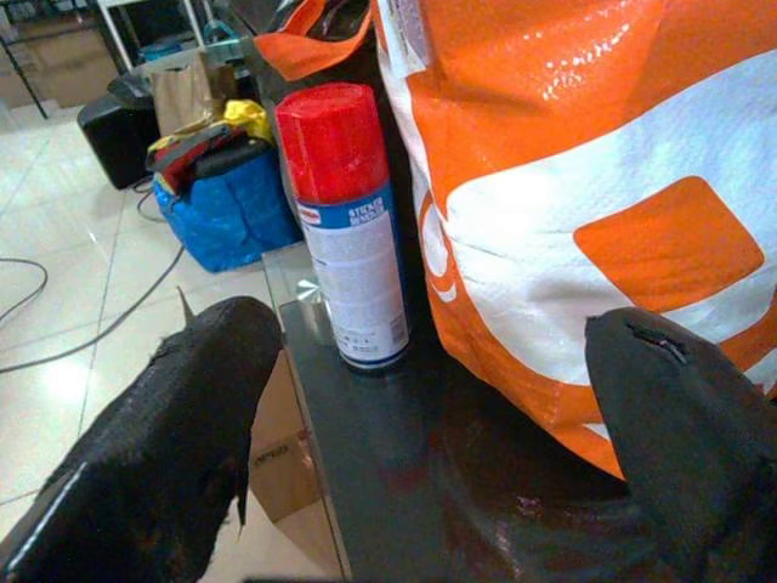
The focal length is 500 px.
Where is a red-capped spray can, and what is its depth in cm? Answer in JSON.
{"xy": [330, 132], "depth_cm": 25.5}
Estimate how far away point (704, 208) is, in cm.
17.7
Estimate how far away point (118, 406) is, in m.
0.063
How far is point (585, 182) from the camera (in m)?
0.175
